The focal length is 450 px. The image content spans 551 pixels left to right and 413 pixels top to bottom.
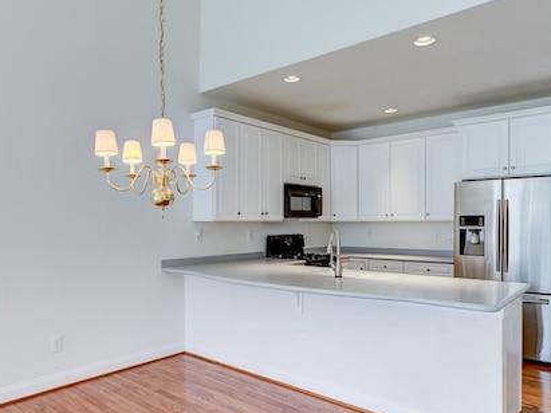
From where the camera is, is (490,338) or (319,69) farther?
(319,69)

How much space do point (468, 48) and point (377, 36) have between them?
77 centimetres

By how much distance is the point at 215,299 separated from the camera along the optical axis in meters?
4.15

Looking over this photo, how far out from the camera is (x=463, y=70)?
13.1 feet

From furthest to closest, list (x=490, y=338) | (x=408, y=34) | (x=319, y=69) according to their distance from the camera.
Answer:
(x=319, y=69) > (x=408, y=34) > (x=490, y=338)

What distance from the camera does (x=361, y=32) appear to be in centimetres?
333

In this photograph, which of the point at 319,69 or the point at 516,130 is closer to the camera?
the point at 319,69

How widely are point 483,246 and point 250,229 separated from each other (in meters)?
2.40

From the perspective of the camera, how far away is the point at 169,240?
4228mm

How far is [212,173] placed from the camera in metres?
4.21

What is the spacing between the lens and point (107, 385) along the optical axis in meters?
3.45

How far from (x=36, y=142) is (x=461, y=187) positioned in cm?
391

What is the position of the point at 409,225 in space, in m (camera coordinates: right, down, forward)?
(1.71, 0.26, 5.84)

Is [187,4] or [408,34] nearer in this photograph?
[408,34]

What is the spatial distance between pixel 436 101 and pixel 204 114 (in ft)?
8.24

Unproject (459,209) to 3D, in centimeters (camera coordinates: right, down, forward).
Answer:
(184, 4, 464)

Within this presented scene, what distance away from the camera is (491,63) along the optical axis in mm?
3841

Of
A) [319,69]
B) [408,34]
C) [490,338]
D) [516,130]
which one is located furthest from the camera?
[516,130]

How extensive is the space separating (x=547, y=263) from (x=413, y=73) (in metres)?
2.08

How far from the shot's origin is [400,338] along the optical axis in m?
2.94

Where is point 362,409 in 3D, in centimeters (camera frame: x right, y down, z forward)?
(60, 141, 304)

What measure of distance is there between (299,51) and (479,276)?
275cm

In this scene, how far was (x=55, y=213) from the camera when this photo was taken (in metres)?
3.39
